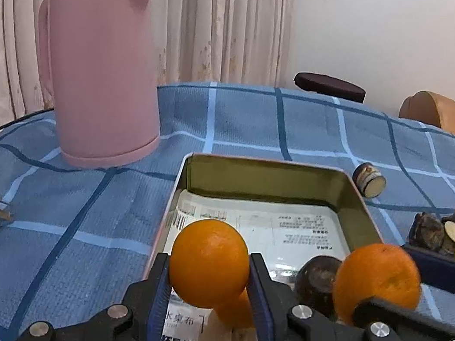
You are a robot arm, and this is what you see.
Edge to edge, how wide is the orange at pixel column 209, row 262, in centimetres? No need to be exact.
3 cm
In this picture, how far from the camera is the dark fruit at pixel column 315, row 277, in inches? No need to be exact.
6 in
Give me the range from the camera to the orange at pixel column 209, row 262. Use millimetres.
101 mm
